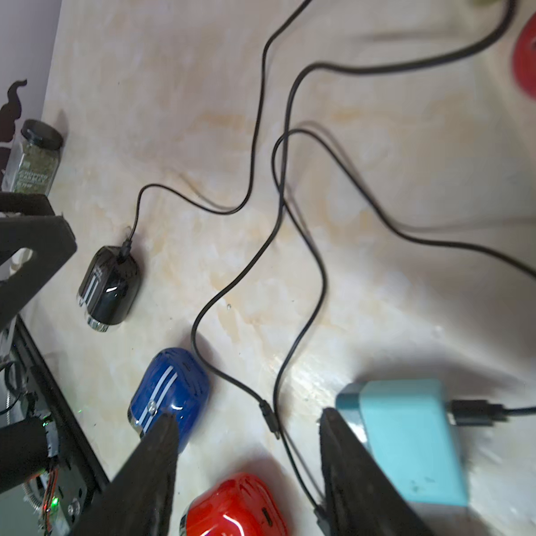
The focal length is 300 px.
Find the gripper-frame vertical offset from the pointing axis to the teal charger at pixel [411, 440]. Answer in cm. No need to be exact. down 3 cm
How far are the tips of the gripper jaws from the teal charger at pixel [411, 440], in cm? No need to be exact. 8 cm
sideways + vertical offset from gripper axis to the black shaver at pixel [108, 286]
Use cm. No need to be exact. left 13 cm, down 5 cm
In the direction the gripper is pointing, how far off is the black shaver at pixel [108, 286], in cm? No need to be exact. 16 cm
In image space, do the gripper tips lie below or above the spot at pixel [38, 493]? above
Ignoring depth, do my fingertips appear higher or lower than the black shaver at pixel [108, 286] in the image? lower
